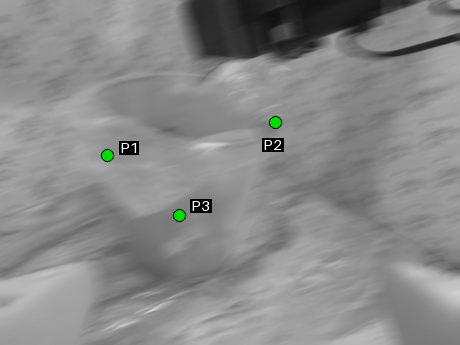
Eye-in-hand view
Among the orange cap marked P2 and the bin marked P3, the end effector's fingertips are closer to the orange cap.
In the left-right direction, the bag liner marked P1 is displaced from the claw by 5.5 inches to the left.
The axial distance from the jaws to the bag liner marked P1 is 8.3 inches.
